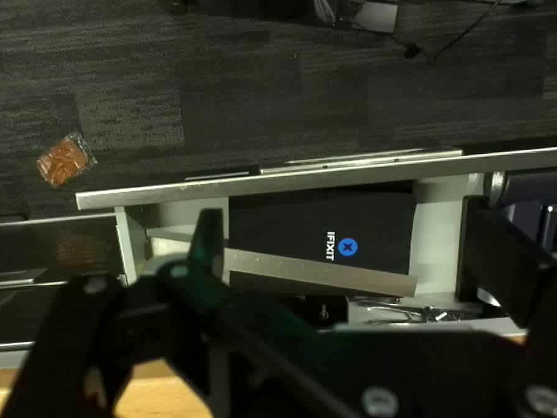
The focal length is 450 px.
The open drawer near (435, 244) closer than 0.2 m to the lens?
no
Find the real distance, not the image one, between the open drawer near (435, 244) and the spot at (178, 270). Give it in meters. Just the number.
0.494
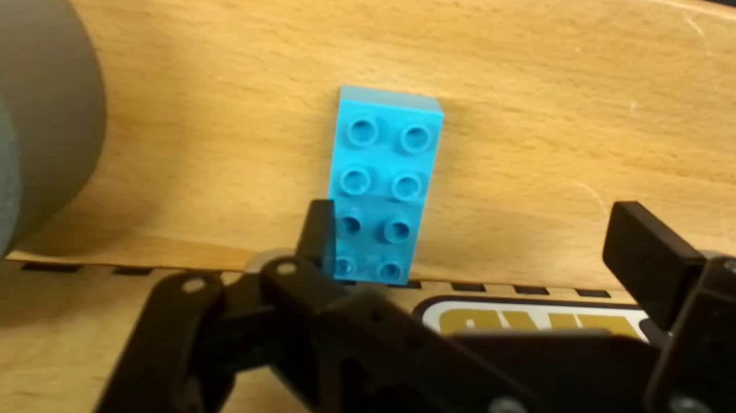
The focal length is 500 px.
The brick near (386, 180) closer than 0.28 m to the lens?
yes
Find the real distance, not the image one, between the spot at (494, 245) and the spot at (220, 180). Give it in meters. Just the number.
0.101
